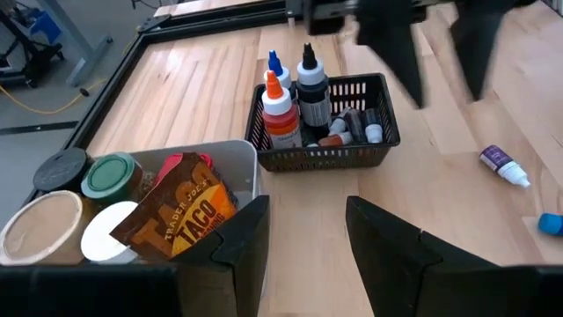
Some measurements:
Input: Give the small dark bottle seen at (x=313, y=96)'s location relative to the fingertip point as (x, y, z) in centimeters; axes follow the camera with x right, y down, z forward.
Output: (2.1, -8.6, 18.4)
